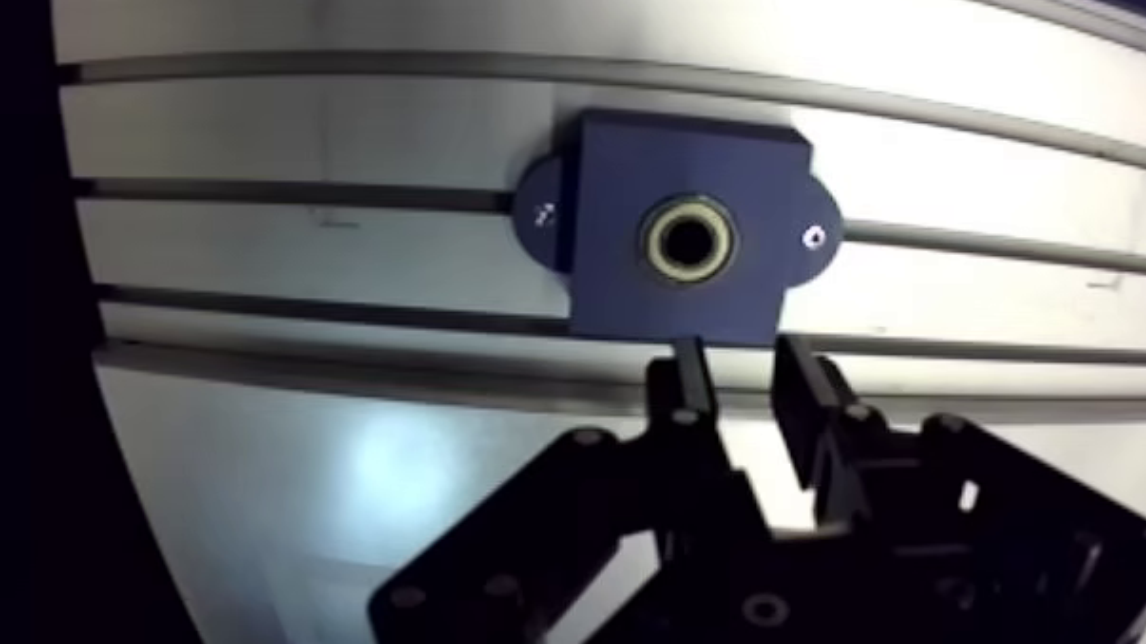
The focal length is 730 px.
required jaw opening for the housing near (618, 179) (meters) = 0.079
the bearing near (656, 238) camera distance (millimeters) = 238
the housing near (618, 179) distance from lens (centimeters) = 23.2
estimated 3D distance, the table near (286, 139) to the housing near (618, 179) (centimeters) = 12.4
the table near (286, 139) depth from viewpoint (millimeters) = 245
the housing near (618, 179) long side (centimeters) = 11.8
